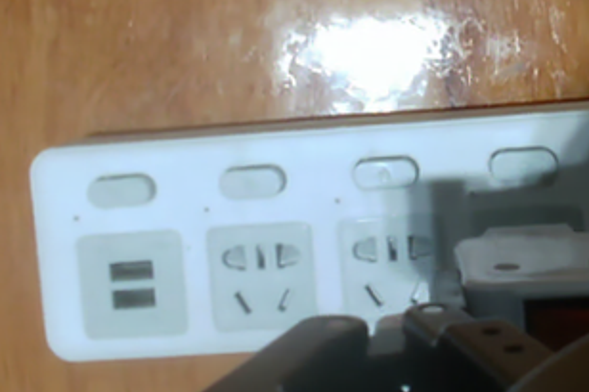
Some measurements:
Question: Planning a pinch grasp on the socket at (261, 255): how wide is it (mm)? Digits only.
Answer: 33

